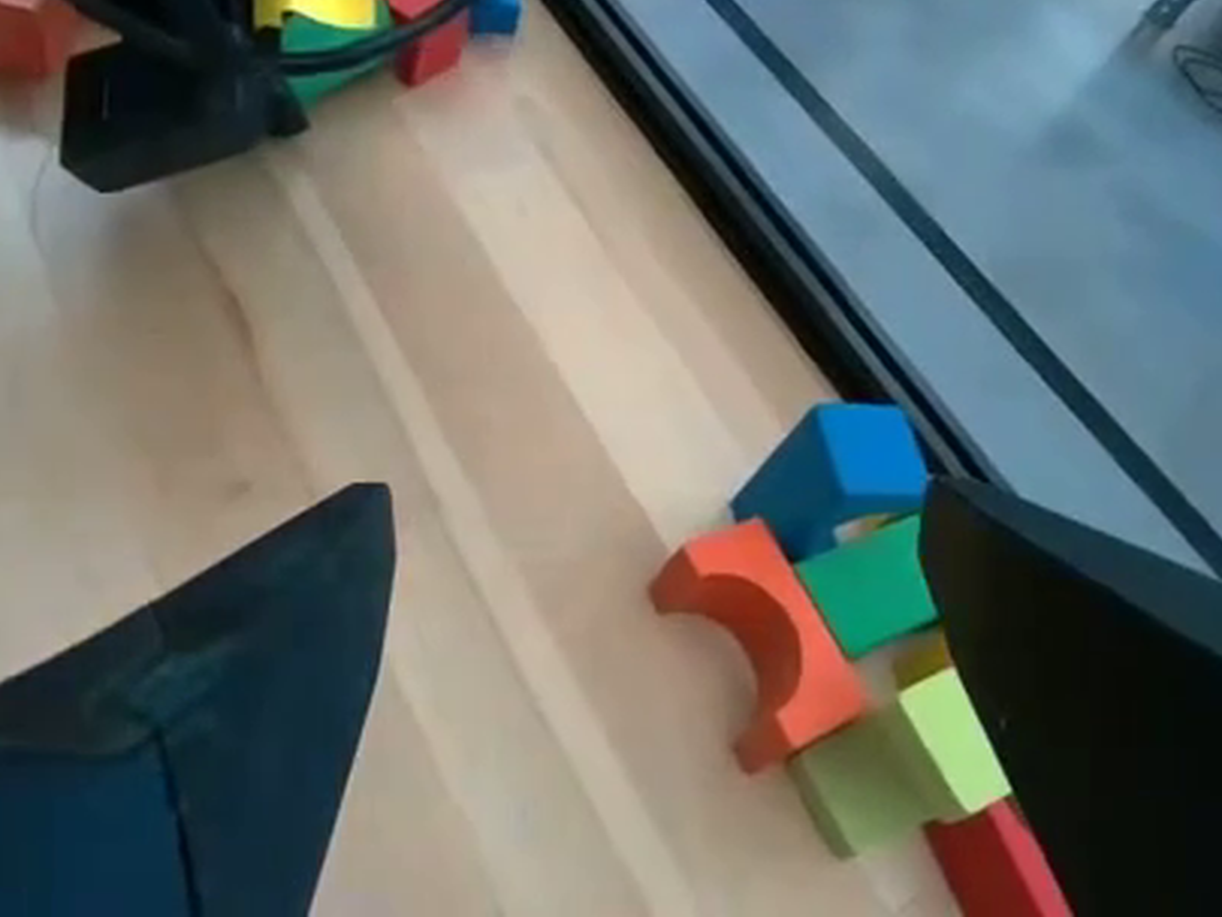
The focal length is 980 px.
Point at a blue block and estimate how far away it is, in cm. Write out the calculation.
Location: (843, 475)
Endpoints: (801, 423), (845, 519)
Span in the image = √((845 - 801)² + (519 - 423)²) = 106 px
Physical span ≈ 3.0 cm
Distance = focal length · physical span / span in the image = 980 · 3.0 / 106 = 27.7 cm
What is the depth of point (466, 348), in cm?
33.2
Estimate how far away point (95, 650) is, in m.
0.068
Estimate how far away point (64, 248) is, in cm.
31.3
